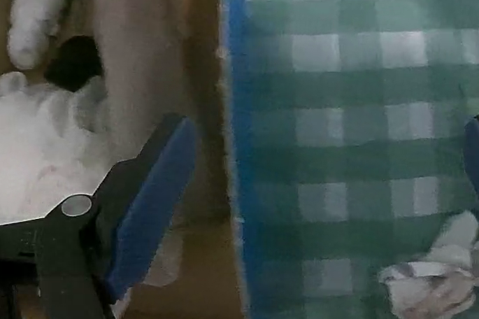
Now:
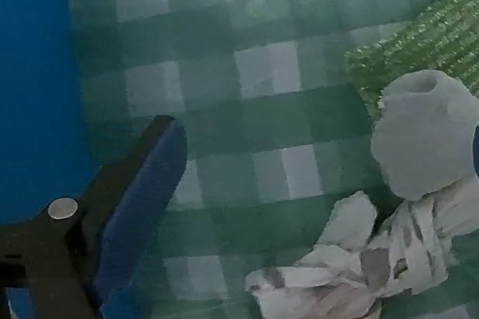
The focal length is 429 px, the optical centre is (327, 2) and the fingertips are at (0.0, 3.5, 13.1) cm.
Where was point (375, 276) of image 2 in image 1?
[476, 270]
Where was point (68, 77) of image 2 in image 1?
[244, 110]
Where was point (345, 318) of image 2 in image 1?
[449, 303]
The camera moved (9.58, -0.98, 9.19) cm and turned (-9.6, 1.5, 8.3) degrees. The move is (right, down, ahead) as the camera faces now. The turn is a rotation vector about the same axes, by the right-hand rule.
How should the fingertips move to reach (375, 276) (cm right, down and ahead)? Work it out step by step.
Same point in image 1: (476, 270)
Lens distortion: too large to triangulate
Depth by eye ≈ 17.6 cm
Right of the camera ≈ 2.4 cm
Down from the camera ≈ 13.2 cm
Offset = (right, down, depth) − fingertips = (2.4, 13.2, 17.6) − (0.0, 3.5, 13.1) = (2.4, 9.7, 4.5) cm
Between the fingers? no
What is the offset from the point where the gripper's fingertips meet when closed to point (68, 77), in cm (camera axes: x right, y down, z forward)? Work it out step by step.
Same point in image 1: (244, 110)
Lens distortion: too large to triangulate
Depth by eye ≈ 21.8 cm
Right of the camera ≈ -15.4 cm
Down from the camera ≈ 4.4 cm
Offset = (right, down, depth) − fingertips = (-15.4, 4.4, 21.8) − (0.0, 3.5, 13.1) = (-15.4, 0.9, 8.7) cm
Between the fingers? no
